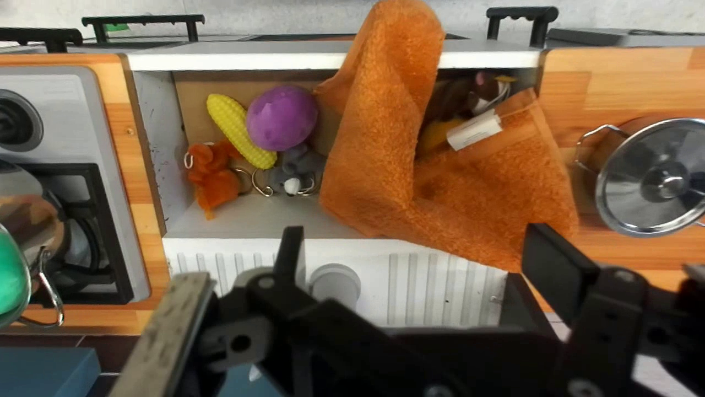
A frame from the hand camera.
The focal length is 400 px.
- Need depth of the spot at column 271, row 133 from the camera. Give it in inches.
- 15.2 inches
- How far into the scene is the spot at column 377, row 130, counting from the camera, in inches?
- 11.3 inches
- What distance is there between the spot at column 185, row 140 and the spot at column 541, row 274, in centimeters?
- 39.1 centimeters
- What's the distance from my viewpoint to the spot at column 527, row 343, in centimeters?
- 9.2 centimeters
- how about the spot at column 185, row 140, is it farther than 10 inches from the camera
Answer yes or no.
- yes
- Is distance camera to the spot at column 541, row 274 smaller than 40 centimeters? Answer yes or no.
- yes
